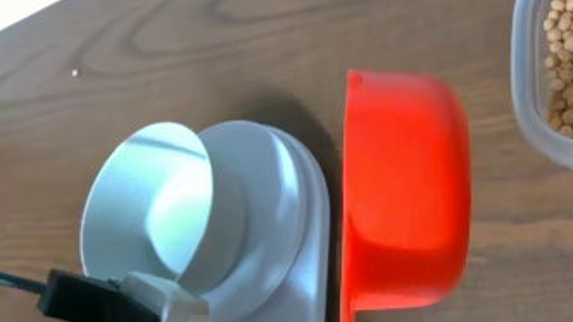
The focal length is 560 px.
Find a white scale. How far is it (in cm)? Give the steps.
Location: (254, 248)
Opposite edges: (82, 252), (327, 263)
Size in pixels = √((327 − 82)² + (263 − 252)²) = 245 px
Real size ≈ 16.3 cm
Depth = focal length × real size ÷ size in pixels = 560 × 16.3 ÷ 245 = 37.3 cm
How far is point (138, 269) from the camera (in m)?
0.381
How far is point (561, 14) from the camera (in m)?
0.263
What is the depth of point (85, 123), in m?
0.558
